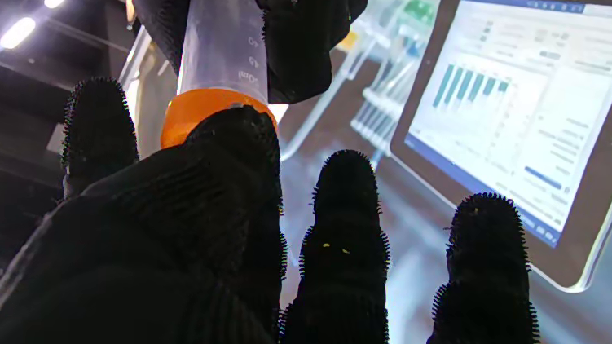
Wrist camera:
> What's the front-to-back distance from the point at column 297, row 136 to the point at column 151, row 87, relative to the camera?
1192mm
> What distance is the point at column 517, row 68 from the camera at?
714mm
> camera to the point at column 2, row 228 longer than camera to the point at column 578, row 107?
Yes
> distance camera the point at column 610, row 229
569mm
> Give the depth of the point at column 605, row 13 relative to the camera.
640mm
